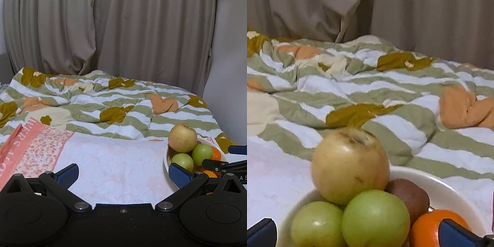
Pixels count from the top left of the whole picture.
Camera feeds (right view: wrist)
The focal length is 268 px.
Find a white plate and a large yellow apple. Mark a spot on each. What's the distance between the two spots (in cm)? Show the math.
White plate: pixel (455, 192), depth ≈ 25.2 cm
Large yellow apple: pixel (349, 165), depth ≈ 21.3 cm
Offset in the image plane ≈ 10.8 cm
Depth offset = 25.2 − 21.3 = 3.9 cm
Distance = √(offset in the image plane² + depth offset²) = √(10.8² + 3.9²) = 11.5 cm
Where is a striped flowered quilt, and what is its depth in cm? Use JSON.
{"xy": [422, 110], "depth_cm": 69.4}
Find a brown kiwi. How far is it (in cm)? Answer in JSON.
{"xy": [411, 193], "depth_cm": 24.3}
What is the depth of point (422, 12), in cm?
113.0
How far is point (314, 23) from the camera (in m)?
1.27
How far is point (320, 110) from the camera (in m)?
0.78
